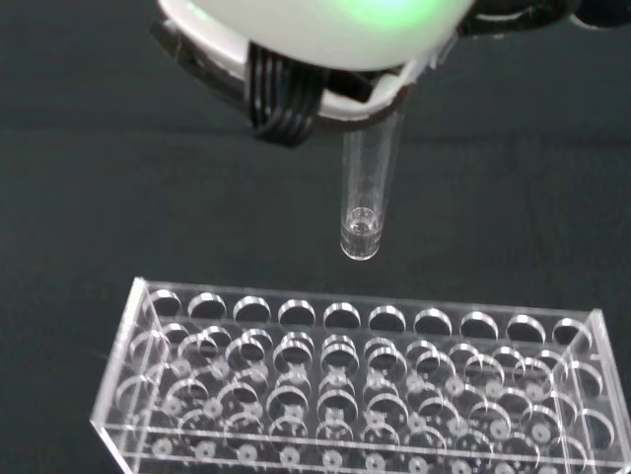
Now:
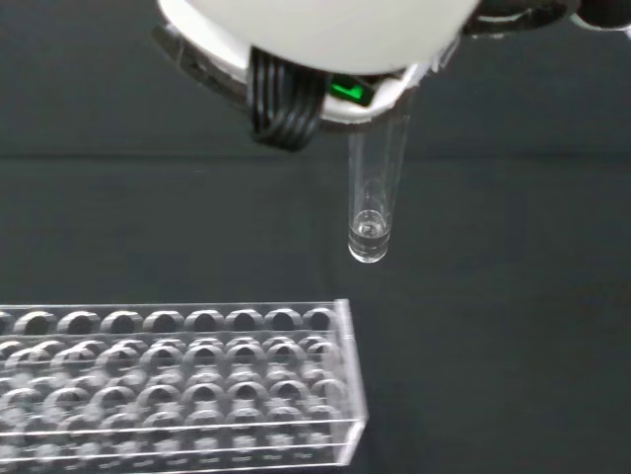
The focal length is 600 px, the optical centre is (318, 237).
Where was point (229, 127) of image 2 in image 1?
[423, 108]
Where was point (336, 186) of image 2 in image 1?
[551, 175]
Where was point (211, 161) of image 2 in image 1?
[406, 144]
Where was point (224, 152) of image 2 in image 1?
[419, 135]
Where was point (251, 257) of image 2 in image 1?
[458, 252]
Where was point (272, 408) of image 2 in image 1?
[497, 430]
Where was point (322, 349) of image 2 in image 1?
[556, 366]
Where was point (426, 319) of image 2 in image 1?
out of view
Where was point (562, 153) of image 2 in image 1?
out of view
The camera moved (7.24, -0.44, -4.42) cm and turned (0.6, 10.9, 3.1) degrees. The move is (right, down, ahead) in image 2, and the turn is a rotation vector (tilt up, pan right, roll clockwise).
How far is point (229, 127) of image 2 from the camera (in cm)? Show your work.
Match in image 1: (423, 108)
Lens distortion: small
Without the rotation = (423, 108) rotated by (-0.6, -10.9, -3.1) degrees = (301, 114)
Disparity in x = 301 - 229 = 72 px
Pixels from centre = 301 - 318 = -17 px
Depth = (focal length * move right - pixels from centre * move ahead) / disparity = (600 * 7.24 - (-17) * (-4.42)) / 72 = (4344 - 75.14) / 72 = 4268.86 / 72 = 59.3 cm
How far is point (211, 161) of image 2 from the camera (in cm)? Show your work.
Match in image 1: (406, 144)
Lens distortion: small
Without the rotation = (406, 144) rotated by (-0.6, -10.9, -3.1) degrees = (286, 150)
Disparity in x = 286 - 211 = 75 px
Pixels from centre = 286 - 318 = -32 px
Depth = (focal length * move right - pixels from centre * move ahead) / disparity = (600 * 7.24 - (-32) * (-4.42)) / 75 = (4344 - 141.44) / 75 = 4202.56 / 75 = 56.0 cm
